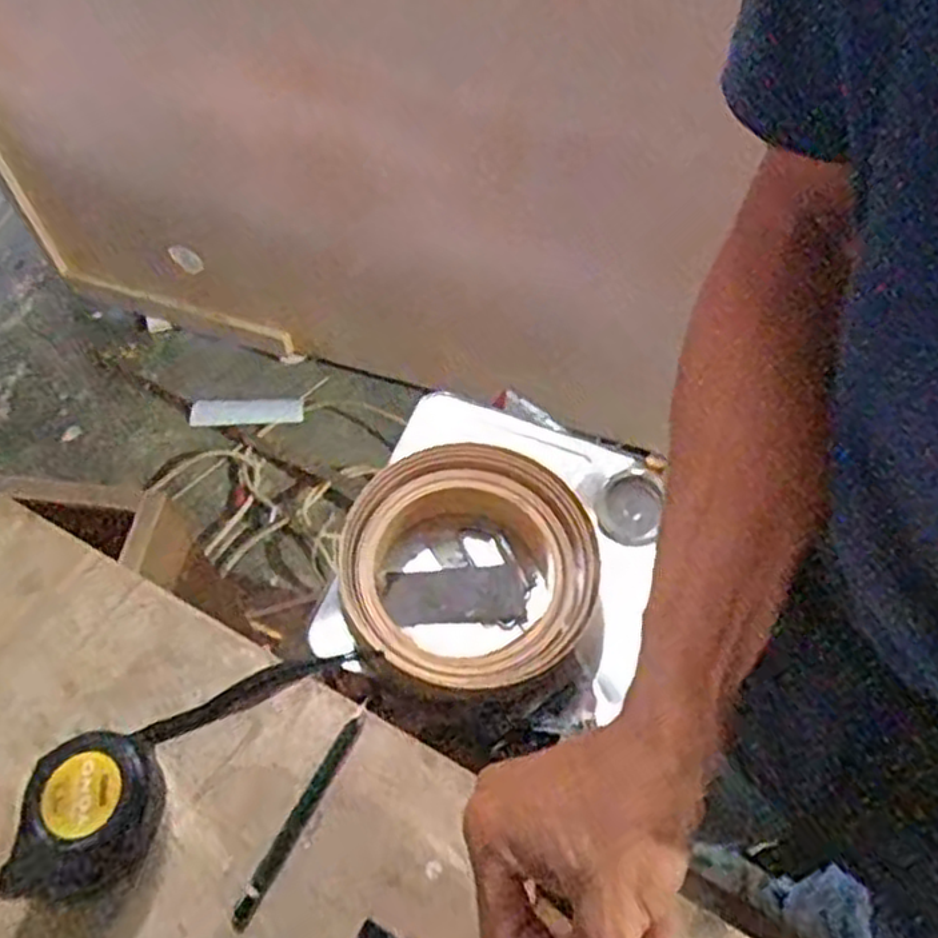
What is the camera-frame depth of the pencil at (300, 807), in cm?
41.3
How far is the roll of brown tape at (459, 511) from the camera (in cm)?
61.3
